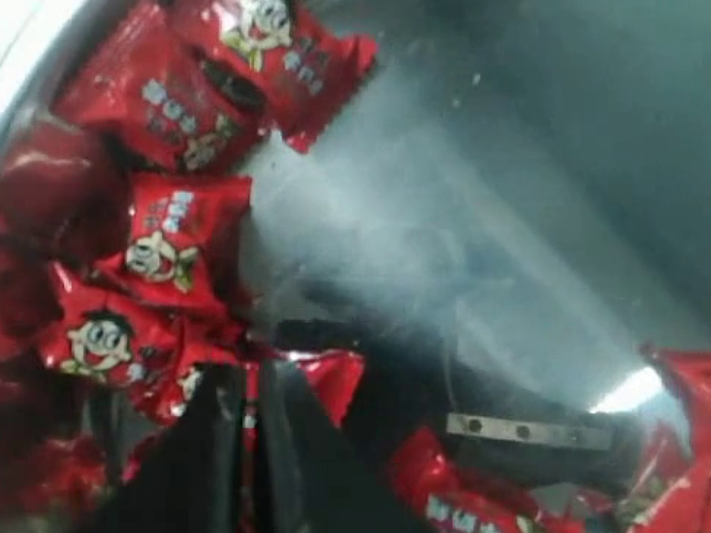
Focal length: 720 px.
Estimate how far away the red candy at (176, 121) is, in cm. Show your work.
Actual size ≈ 3.6 cm
Endpoints: (97, 50), (227, 167)
Size in pixels = sqrt((227 - 97)^2 + (167 - 50)^2) = 175 px
Depth = focal length * actual size / size in pixels = 720 * 3.6 / 175 = 14.8 cm
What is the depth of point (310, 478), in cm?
6.9
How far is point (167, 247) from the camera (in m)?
0.144
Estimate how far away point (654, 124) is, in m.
0.145
